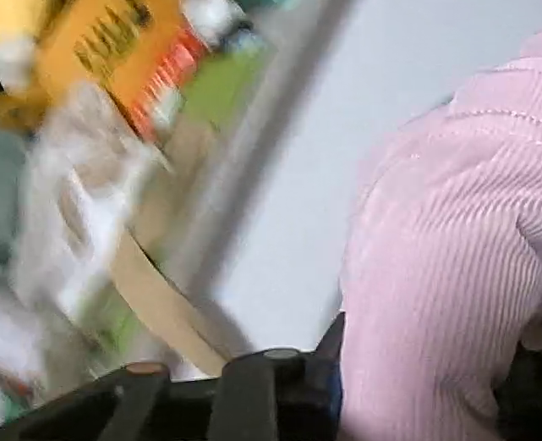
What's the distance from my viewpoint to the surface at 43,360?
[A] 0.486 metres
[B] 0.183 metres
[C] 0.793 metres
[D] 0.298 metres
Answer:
A
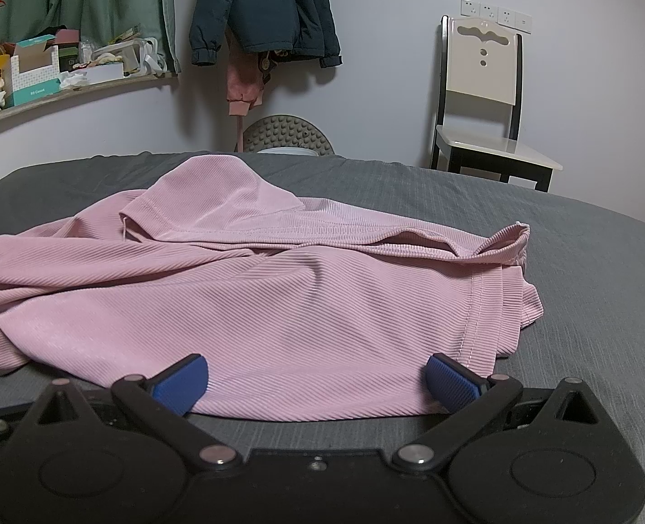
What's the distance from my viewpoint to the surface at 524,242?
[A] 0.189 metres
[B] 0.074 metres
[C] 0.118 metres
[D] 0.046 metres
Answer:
A
